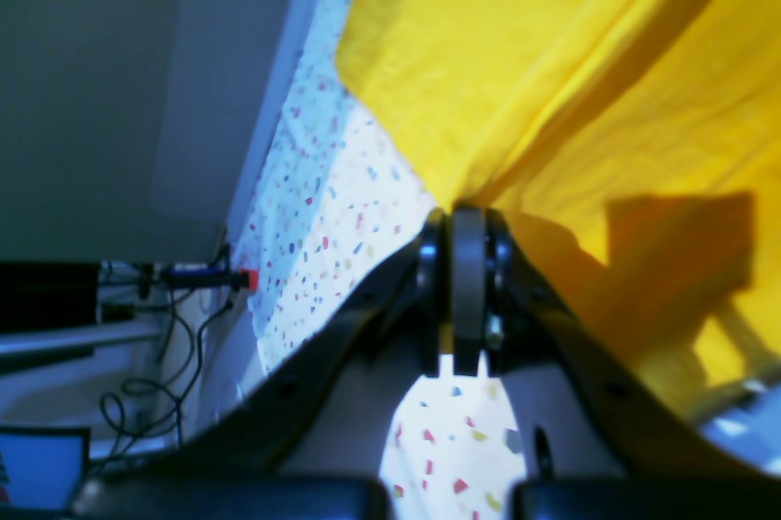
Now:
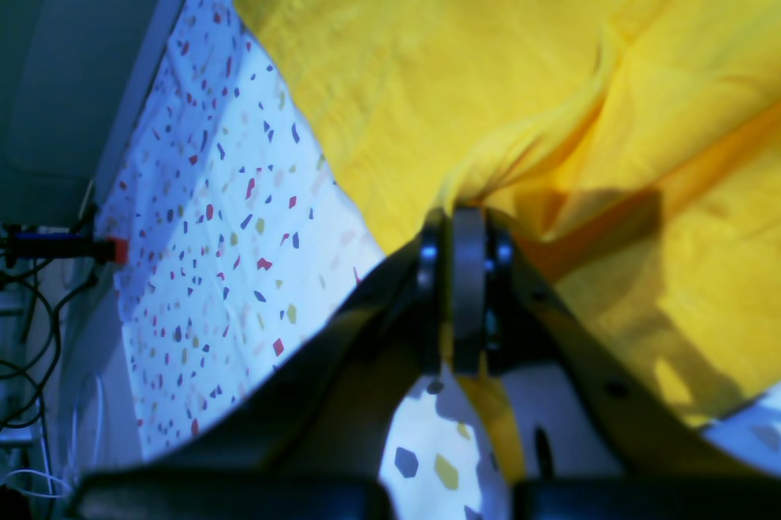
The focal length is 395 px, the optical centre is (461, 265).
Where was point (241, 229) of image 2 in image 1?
[353, 255]
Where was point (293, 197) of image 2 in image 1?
[397, 225]
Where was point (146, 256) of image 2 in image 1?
[274, 282]
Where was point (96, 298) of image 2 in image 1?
[232, 319]
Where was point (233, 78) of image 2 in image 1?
[339, 133]
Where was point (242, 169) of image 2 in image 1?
[351, 206]
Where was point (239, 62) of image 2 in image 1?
[344, 120]
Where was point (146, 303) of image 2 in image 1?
[275, 321]
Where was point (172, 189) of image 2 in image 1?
[292, 226]
